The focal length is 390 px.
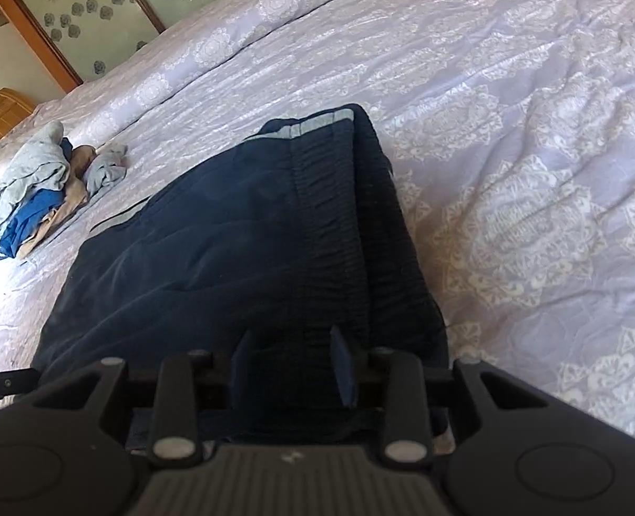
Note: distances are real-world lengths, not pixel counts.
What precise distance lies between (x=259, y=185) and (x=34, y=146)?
2.002 feet

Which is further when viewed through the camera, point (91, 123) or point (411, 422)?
point (91, 123)

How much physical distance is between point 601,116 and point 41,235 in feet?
2.56

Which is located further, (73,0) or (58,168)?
(73,0)

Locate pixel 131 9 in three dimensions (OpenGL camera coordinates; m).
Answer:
(-1.072, 1.463, -1.785)

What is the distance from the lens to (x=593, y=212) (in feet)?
0.58

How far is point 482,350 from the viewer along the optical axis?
0.17 meters

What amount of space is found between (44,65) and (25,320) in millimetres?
2328

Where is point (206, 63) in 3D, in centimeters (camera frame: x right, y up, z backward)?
(-26.4, 47.0, -84.2)

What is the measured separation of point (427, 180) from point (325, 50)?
41.0 cm

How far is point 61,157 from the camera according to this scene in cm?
54.7

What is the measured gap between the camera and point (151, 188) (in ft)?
1.66

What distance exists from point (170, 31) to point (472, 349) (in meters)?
1.69

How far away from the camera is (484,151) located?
0.820ft

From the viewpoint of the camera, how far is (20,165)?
538 mm

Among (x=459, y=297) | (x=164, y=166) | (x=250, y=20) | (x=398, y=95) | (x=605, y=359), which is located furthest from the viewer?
(x=250, y=20)

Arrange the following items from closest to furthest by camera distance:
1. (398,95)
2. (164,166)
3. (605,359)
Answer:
1. (605,359)
2. (398,95)
3. (164,166)

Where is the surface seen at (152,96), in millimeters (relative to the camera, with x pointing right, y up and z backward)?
(-415, 411, -878)

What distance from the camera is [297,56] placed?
0.61m

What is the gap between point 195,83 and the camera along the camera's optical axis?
2.798ft

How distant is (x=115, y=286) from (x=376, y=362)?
19.4cm

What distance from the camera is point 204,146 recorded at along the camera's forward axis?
1.678 feet

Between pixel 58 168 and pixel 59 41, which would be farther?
pixel 59 41
